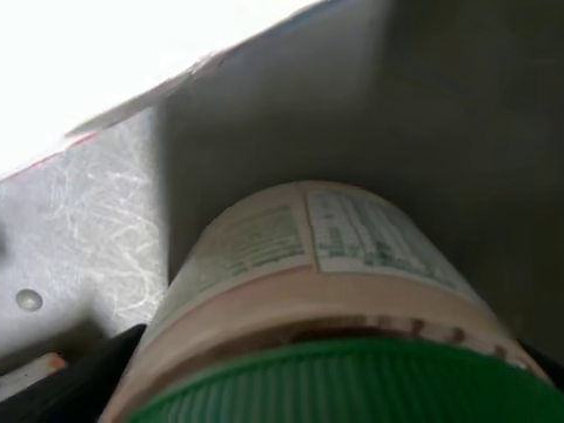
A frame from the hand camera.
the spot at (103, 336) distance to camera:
11.0 centimeters
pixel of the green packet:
not in view
